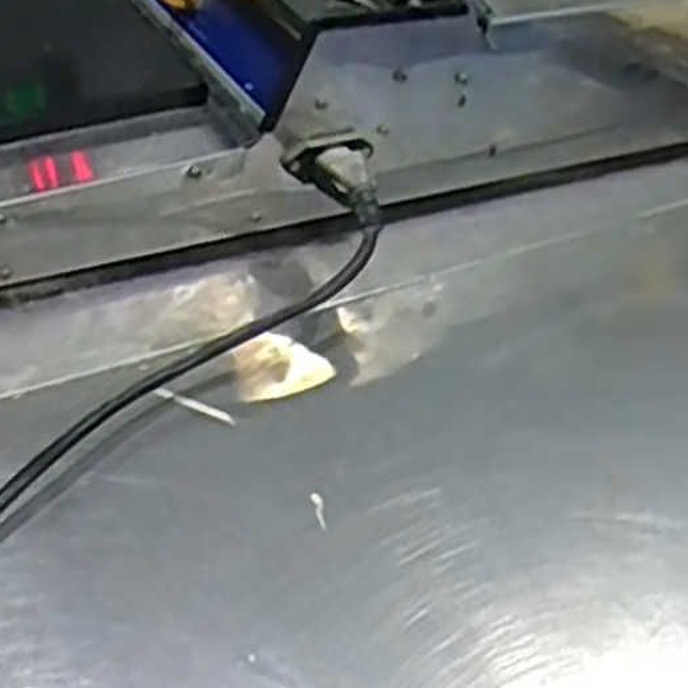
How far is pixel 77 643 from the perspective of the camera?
0.357m

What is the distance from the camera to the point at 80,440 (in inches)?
16.21

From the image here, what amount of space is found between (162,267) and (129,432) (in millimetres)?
99

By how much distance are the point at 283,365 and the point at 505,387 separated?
101 millimetres

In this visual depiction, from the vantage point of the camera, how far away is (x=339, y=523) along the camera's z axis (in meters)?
0.413

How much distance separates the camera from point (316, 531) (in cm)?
40.7

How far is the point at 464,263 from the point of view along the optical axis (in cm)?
55.9

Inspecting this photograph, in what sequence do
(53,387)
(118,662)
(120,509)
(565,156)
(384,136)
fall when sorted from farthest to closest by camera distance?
1. (565,156)
2. (384,136)
3. (53,387)
4. (120,509)
5. (118,662)

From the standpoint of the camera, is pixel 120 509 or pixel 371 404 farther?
pixel 371 404

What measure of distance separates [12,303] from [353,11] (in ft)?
0.667

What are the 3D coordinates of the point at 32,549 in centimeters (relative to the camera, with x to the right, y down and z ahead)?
(-11.5, 7.6, 38.3)

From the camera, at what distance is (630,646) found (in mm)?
392

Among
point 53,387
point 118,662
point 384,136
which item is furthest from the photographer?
point 384,136

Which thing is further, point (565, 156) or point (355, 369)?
point (565, 156)

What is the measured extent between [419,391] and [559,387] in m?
0.065

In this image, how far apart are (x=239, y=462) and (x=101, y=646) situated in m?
0.100

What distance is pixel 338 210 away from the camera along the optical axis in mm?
550

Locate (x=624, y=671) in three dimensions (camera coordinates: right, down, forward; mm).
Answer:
(98, 115, 386)

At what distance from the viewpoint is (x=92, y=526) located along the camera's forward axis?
0.397 meters

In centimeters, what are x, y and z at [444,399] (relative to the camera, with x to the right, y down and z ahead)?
(4.4, 2.4, 47.7)

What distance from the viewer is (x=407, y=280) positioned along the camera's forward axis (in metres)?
0.540

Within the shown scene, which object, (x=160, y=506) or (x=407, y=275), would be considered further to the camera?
(x=407, y=275)

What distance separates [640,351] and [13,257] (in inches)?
11.95
